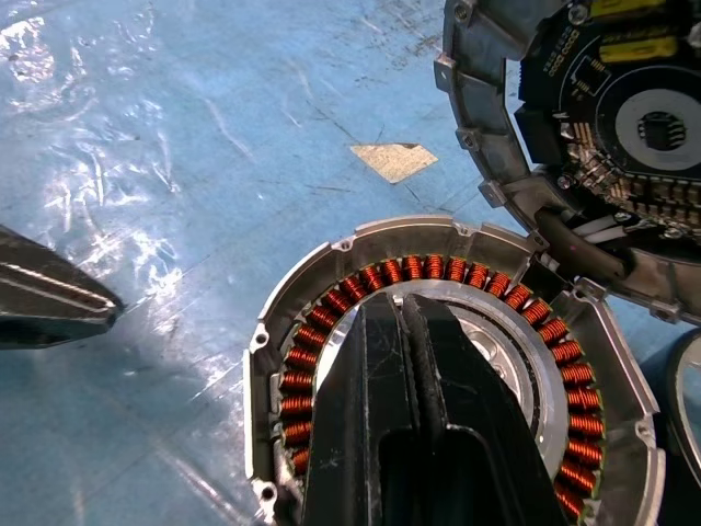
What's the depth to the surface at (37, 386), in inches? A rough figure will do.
5 inches.

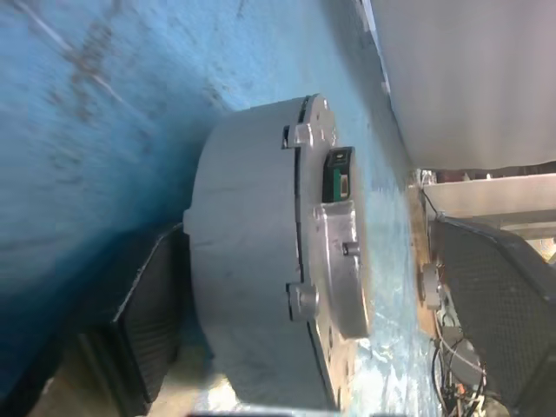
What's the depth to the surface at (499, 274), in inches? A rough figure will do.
3 inches.

